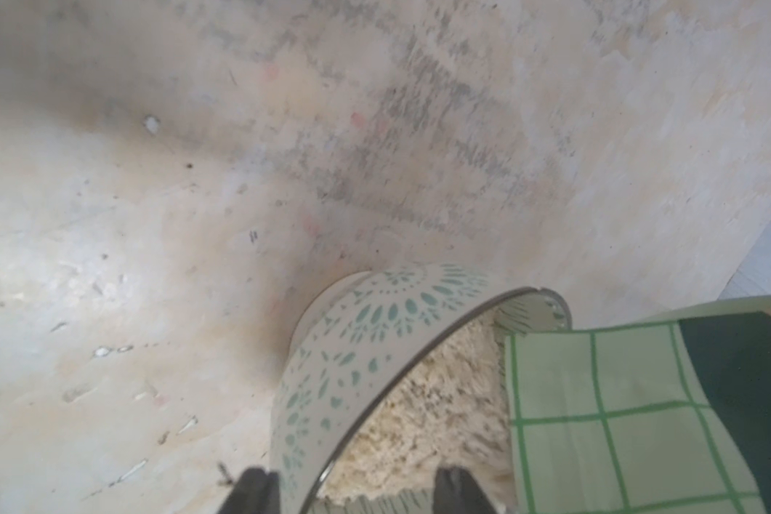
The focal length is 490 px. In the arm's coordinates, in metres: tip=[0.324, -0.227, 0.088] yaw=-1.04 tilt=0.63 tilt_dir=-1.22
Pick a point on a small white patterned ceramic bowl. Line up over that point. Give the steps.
Small white patterned ceramic bowl: at (337, 365)
Where the gripper would land: (197, 269)
Offset right in the image ≈ 0.021 m
Offset up in the image ≈ -0.014 m
Image right, in the arm's axes = (cos(yaw), sin(yaw)) = (cos(-1.04), sin(-1.04)) = (0.506, -0.862)
Image up, in the arm's axes = (-sin(yaw), cos(yaw)) = (0.862, 0.506)
Move = offset right × image right + offset up × image up = 0.021 × (0.506, -0.862) + (-0.014) × (0.862, 0.506) = (-0.001, -0.025) m
Target = tip + move = (0.324, -0.227) + (-0.001, -0.025) = (0.323, -0.252) m
Distance to move = √((-0.001)² + (-0.025)²) = 0.025 m
Lined up already (within 0.02 m)? 0.025 ≥ 0.02, so no
